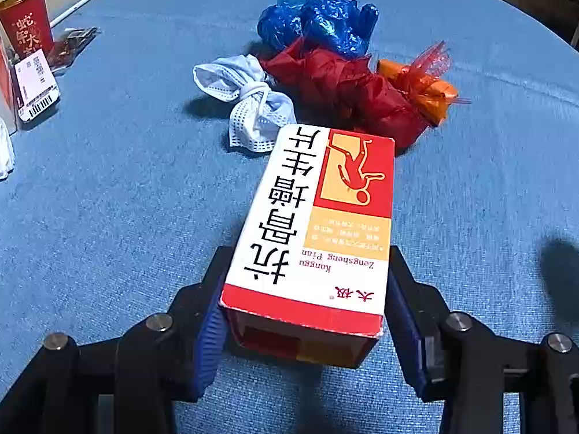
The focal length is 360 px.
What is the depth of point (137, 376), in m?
0.058
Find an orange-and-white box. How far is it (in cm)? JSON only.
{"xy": [303, 293], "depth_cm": 9.5}
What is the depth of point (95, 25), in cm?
39.3
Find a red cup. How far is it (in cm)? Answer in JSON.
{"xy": [23, 11], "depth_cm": 28.3}
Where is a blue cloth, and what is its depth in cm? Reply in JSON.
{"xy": [120, 199], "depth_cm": 20.5}
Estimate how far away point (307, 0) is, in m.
0.298
